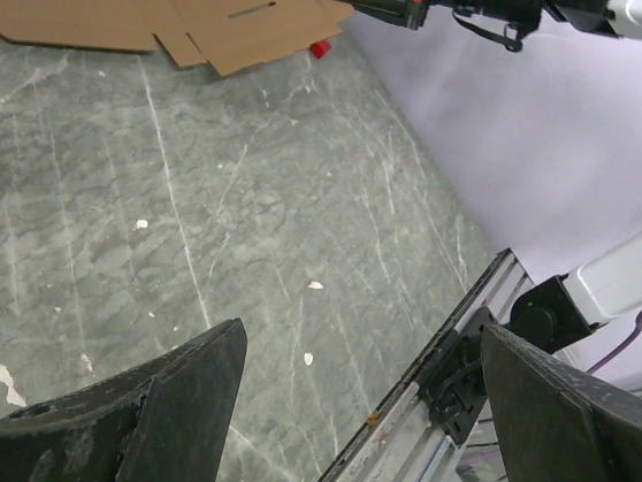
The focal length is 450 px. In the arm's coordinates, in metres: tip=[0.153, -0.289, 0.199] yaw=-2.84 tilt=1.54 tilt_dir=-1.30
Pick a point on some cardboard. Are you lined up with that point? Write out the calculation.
Cardboard: at (234, 35)
Spot straight below the gripper: (155, 453)
Gap right in the picture ~ -0.052 m (measured parallel to the ground, though from here the point appears right of the landing spot)
Gap up in the picture ~ 0.388 m
Picture right, in the arm's axes = (cos(yaw), sin(yaw)) = (cos(-2.84), sin(-2.84)) = (-0.955, -0.297)
Picture up, in the arm's axes = (-sin(yaw), cos(yaw)) = (0.297, -0.955)
Move = gap right * picture right + gap up * picture up = -0.052 * (-0.955, -0.297) + 0.388 * (0.297, -0.955) = (0.165, -0.355) m
New position = tip + move = (0.153, -0.289) + (0.165, -0.355) = (0.318, -0.644) m
Length of the move = sqrt(0.165**2 + (-0.355)**2) = 0.391 m
Lined up (within 0.02 m)? 0.391 >= 0.02, so no
